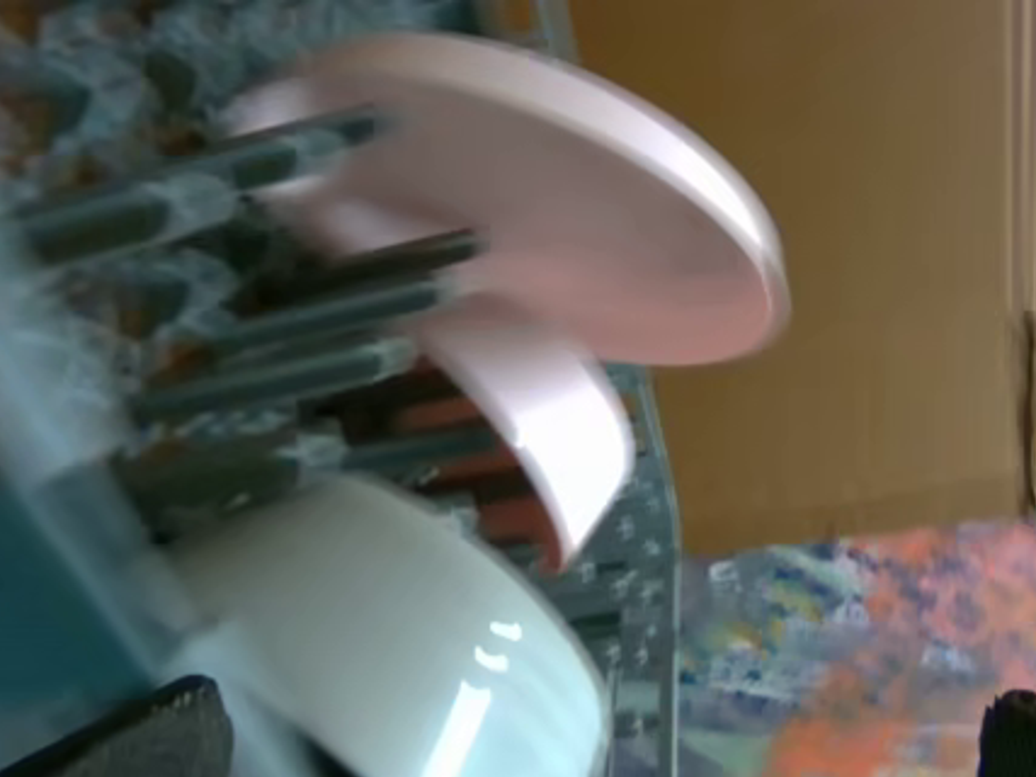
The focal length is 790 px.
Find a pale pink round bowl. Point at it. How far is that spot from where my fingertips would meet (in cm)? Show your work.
Where the fingertips would meet: pixel (601, 718), depth ≈ 9.5 cm
Pale pink round bowl: pixel (522, 110), depth ≈ 18.7 cm
Ahead = object depth - fingertip depth = 18.7 - 9.5 = 9.2 cm
Right of the fingertips ≈ -2.0 cm
Down from the fingertips ≈ -11.2 cm
Distance = √(ahead² + right² + down²) = √(9.2² + (-2.0)² + (-11.2)²) = 14.6 cm
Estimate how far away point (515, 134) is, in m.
0.201
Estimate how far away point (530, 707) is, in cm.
16.3
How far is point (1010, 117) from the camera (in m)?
0.641
